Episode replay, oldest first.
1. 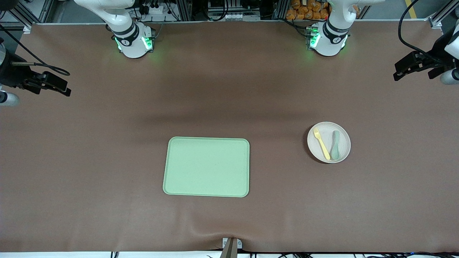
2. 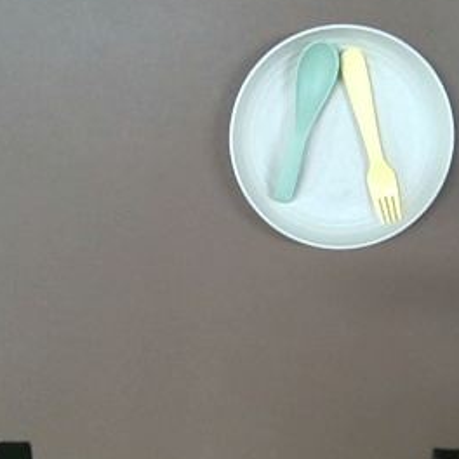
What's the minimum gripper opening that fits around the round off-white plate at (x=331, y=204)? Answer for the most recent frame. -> About 8.0 inches.
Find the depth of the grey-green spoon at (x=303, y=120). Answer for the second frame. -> About 24.0 inches.
